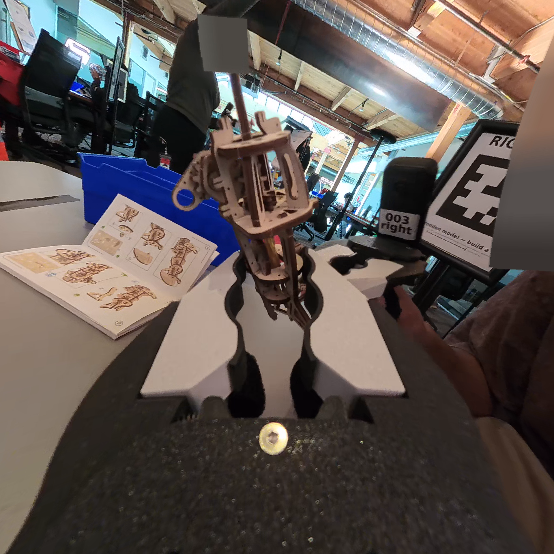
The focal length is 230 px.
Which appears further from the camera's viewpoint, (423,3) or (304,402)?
(423,3)

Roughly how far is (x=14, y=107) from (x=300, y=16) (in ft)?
11.253

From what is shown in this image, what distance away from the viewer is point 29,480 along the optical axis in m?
0.121

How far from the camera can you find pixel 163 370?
0.068 metres

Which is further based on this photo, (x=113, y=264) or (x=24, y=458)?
(x=113, y=264)

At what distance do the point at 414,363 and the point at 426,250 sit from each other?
2.118 ft

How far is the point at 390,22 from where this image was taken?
9.076 feet

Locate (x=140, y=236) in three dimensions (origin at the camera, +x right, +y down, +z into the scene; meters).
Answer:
(-0.186, -0.055, 0.316)

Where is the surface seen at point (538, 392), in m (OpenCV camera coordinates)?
(0.328, 0.145, 0.292)

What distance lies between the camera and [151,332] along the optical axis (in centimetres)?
8.0

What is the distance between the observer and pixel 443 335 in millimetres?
2692

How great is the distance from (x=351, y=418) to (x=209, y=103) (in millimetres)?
1763

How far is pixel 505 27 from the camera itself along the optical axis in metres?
2.825

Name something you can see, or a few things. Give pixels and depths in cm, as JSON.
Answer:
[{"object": "open instruction booklet", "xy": [114, 263], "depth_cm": 30.8}, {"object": "blue bin", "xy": [135, 185], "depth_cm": 35.2}, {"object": "framed sign", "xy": [467, 194], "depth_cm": 54.8}, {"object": "person", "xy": [185, 105], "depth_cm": 126.2}, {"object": "grey table", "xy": [35, 359], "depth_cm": 17.2}]

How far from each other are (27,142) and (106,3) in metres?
5.080

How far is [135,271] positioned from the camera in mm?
305

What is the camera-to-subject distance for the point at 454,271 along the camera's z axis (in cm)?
242.8

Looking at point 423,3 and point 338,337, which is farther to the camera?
point 423,3
